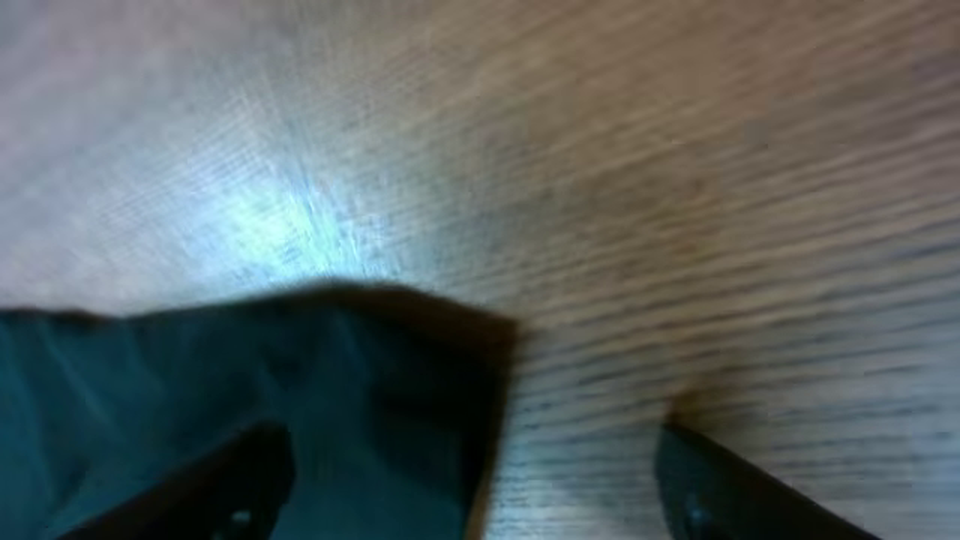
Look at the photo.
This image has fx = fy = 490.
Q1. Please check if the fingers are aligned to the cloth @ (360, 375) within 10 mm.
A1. No.

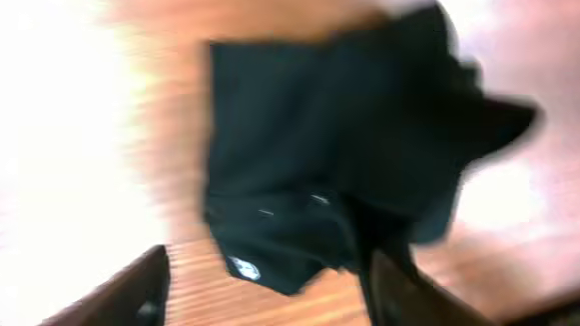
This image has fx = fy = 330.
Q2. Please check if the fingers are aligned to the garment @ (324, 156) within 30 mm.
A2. No.

